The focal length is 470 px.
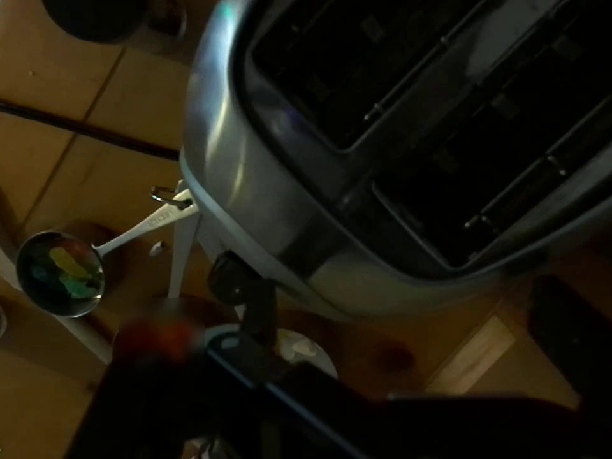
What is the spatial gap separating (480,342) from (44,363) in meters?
0.329

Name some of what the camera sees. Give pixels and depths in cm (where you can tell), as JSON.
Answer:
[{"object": "steel measuring cup", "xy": [61, 273], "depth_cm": 32.9}, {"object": "cord", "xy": [53, 122]}]

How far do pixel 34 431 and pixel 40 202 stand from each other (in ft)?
0.637

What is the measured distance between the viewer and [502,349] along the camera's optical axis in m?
0.312

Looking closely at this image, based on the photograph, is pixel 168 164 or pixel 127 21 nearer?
pixel 127 21

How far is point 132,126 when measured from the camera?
1.034 ft

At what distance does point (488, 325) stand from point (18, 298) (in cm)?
34.5

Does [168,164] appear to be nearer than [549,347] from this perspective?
No

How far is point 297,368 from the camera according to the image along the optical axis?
96 mm

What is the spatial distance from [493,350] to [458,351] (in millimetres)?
29

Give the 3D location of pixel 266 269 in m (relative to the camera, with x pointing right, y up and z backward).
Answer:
(-0.013, -0.013, -0.150)

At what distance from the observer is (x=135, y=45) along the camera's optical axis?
254mm

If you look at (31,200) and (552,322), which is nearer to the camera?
(552,322)

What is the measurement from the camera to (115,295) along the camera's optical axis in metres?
0.348

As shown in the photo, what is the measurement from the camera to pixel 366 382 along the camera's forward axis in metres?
0.353

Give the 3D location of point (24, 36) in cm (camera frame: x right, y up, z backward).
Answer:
(-18.0, 12.3, -30.5)

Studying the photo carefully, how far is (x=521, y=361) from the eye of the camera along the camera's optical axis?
296mm

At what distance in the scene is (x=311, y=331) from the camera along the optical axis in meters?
0.332
